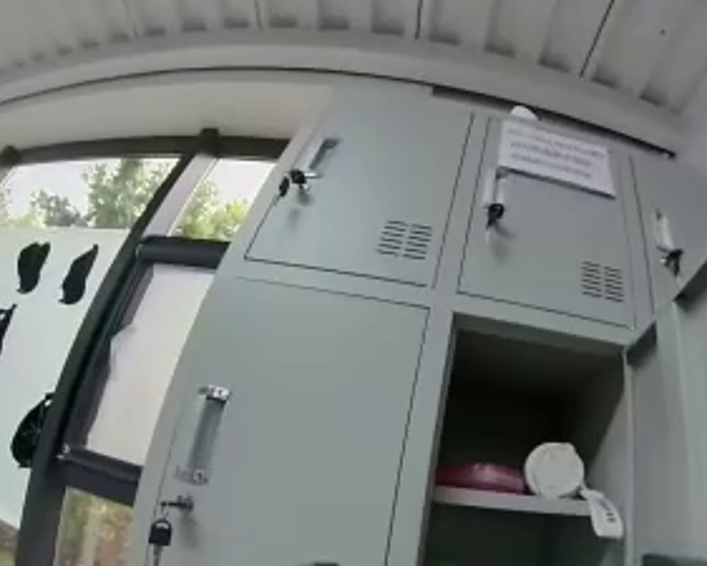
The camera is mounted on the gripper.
farther-by pixel column 491, row 255 vs pixel column 285, row 408 (inches): 3.5
farther-by pixel column 678, row 192 vs pixel column 303, row 433 (inches): 6.6
farther-by pixel column 283, row 139 vs pixel column 449, row 56 (inches): 12.2
3D distance between pixel column 491, row 255 and pixel column 303, row 433 (inches): 13.3
distance camera to pixel column 597, row 149 (inches): 25.3
pixel column 283, row 139 / pixel column 678, row 192 distance (inches): 64.4
